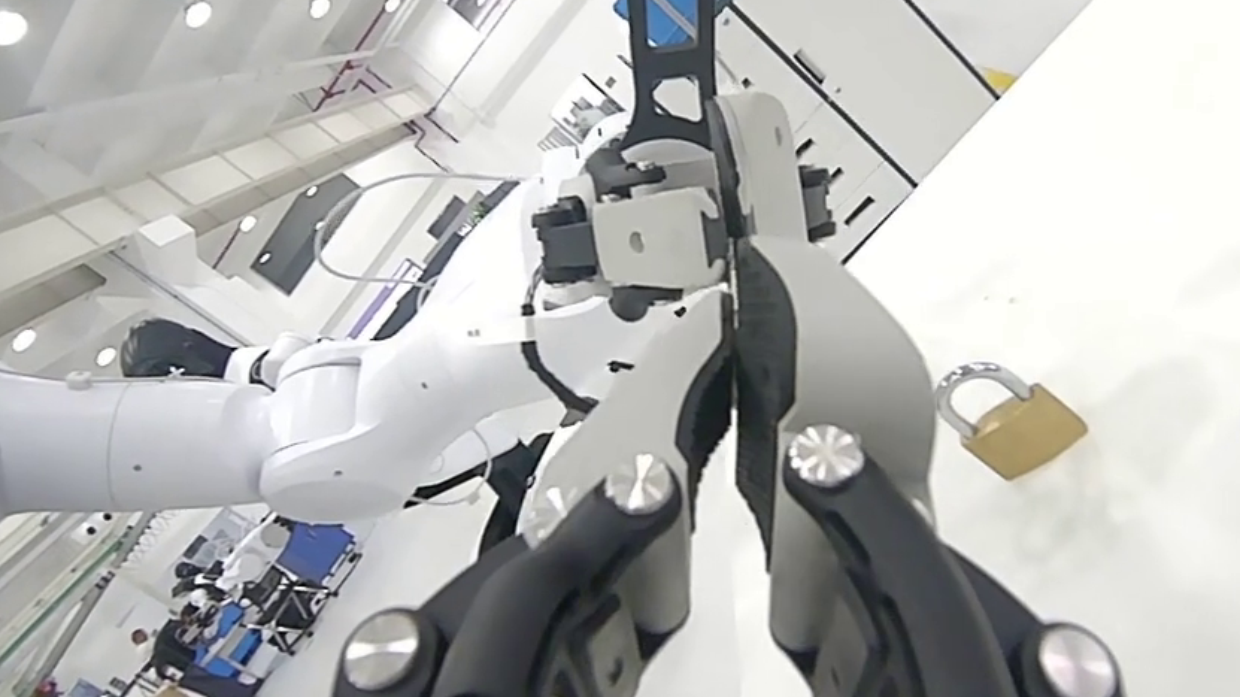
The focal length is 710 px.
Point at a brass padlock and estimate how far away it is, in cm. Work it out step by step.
Pixel: (1025, 429)
Edge pixels: (974, 456), (1031, 383)
Size in pixels = sqrt((1031 - 974)**2 + (456 - 383)**2) = 93 px
True size ~ 4.2 cm
Distance from the camera = focal length * true size / size in pixels = 710 * 4.2 / 93 = 32.1 cm
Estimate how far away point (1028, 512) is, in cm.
30.4
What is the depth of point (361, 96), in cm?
619.6
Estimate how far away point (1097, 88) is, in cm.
46.9
